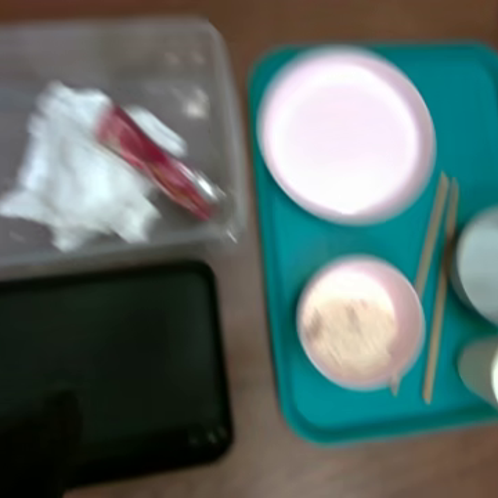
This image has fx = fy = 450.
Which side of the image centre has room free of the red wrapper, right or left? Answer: right
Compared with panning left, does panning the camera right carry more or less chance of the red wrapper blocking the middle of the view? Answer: less
